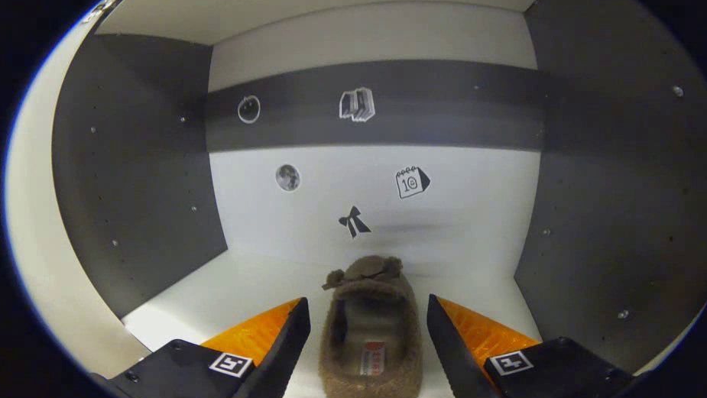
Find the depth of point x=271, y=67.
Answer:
29 cm
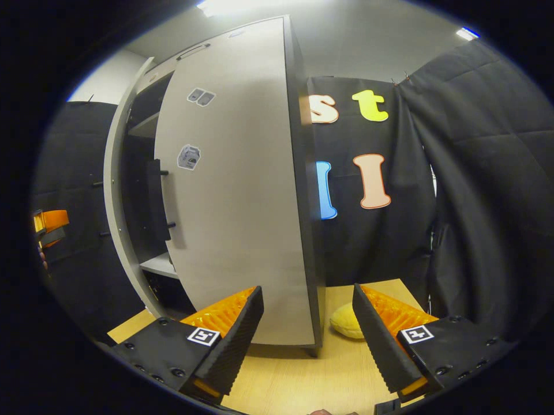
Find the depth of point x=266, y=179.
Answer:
27 cm
